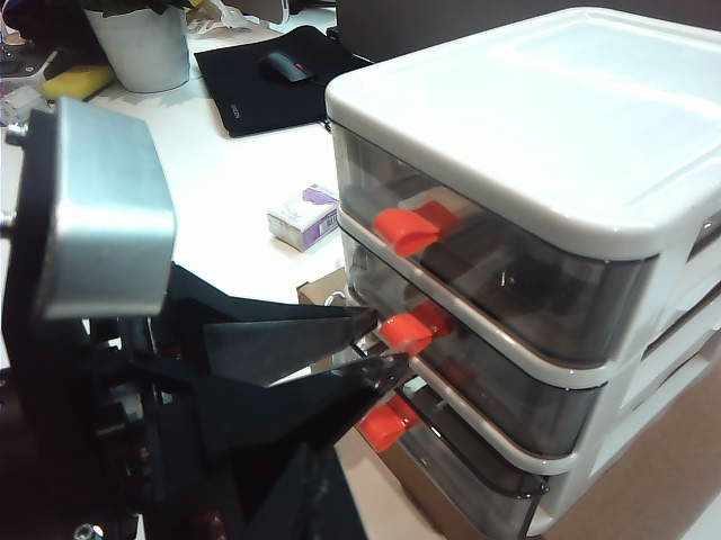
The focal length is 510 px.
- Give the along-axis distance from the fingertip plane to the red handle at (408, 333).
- 9.5 cm.
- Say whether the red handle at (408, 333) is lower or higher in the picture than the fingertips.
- Higher.
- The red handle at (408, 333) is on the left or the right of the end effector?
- Right.
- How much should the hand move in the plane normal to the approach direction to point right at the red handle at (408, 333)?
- Right 2.3 cm, down 4.4 cm.
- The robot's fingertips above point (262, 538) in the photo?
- Yes.
